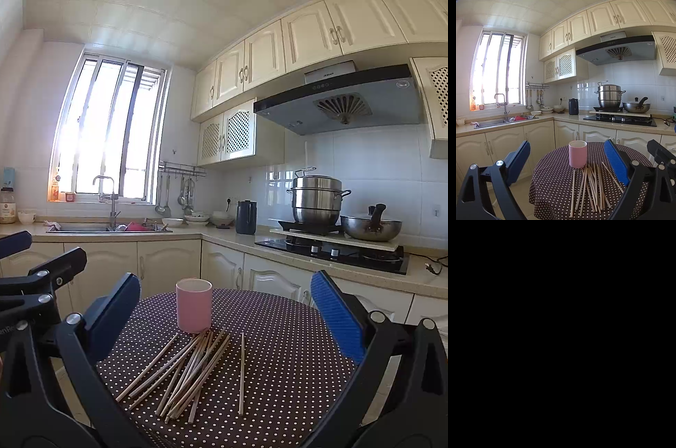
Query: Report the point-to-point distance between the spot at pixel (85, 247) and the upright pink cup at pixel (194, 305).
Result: It's about 77.8 cm.
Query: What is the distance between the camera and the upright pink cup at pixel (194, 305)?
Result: It's roughly 42.1 cm from the lens.
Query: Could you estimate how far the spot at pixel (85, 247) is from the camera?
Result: Maybe 88.8 cm.
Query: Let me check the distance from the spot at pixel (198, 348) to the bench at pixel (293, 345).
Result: It comes to 20.1 cm.
